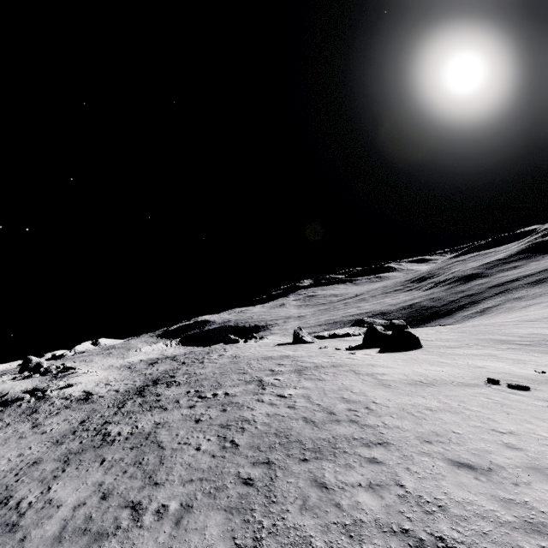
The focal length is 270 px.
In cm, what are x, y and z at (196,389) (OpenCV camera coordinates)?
(-641, 952, 2266)

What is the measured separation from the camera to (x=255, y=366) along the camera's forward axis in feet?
84.0

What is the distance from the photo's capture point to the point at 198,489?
914 cm

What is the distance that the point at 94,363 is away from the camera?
5522 centimetres

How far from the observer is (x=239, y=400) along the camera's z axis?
1722 centimetres

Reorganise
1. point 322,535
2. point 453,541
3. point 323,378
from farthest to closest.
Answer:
1. point 323,378
2. point 322,535
3. point 453,541

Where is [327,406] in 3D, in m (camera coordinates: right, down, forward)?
(2.67, 6.59, 13.66)

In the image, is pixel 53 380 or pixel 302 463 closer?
pixel 302 463

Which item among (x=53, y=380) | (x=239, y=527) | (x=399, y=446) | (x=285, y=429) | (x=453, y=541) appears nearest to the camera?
(x=453, y=541)

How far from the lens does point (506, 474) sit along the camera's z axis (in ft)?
23.6

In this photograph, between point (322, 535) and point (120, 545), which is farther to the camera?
point (120, 545)

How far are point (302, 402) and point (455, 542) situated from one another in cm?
964

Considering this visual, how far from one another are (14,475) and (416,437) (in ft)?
65.6

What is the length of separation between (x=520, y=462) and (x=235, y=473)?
337 inches

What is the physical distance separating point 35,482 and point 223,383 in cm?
1181

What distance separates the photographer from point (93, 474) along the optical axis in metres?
12.1

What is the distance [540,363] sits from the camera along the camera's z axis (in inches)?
794

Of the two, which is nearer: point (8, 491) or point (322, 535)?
point (322, 535)

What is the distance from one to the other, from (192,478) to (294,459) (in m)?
3.76

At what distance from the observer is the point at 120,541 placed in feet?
24.9

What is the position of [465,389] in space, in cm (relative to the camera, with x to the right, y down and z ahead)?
(989, 595, 1416)

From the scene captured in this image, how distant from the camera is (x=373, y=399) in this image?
13.4 metres

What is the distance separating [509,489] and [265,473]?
6.65 m
